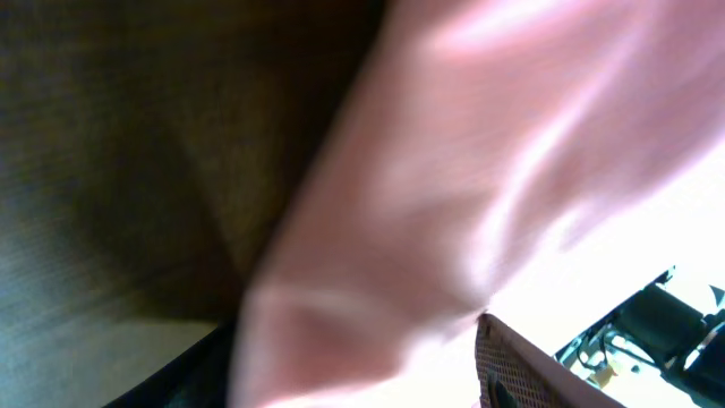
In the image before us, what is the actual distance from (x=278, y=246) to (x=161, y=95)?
0.040 meters

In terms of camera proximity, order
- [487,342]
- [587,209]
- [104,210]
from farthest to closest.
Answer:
[587,209] → [487,342] → [104,210]

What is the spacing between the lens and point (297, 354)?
0.306 feet

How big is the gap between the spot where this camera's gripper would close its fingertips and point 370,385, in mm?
30

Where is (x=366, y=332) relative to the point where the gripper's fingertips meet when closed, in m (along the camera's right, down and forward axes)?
(0.002, 0.001, 0.004)

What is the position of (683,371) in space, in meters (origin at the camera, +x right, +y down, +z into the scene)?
(0.301, 0.156, 0.342)

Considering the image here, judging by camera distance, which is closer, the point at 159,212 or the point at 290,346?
the point at 159,212

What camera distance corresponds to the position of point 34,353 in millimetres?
68

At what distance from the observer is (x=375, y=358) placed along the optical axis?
0.107 m

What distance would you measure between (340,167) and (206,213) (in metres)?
0.028

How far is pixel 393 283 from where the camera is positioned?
0.094 meters

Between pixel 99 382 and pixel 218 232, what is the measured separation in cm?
4.4

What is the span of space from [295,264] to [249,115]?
0.114ft

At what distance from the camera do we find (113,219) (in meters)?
0.063

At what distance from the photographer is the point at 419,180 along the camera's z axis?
83mm

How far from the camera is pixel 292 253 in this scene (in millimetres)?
83

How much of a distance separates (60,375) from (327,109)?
76mm

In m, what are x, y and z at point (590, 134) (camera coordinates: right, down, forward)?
(0.064, -0.020, 0.102)

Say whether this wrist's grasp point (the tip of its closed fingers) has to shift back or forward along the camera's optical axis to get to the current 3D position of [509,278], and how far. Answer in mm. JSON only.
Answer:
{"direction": "forward", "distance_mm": 22}

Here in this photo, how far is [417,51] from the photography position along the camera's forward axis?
0.069 meters

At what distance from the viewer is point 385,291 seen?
3.73 inches

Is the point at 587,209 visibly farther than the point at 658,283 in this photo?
No

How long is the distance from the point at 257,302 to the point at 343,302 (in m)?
0.021

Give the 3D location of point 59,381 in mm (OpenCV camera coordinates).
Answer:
(-62, 36, 74)

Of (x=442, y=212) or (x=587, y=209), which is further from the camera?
(x=587, y=209)

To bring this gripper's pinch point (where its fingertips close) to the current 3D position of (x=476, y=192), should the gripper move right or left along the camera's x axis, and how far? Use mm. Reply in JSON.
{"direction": "right", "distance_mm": 29}

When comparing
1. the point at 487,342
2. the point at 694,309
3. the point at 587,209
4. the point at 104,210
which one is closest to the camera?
the point at 104,210
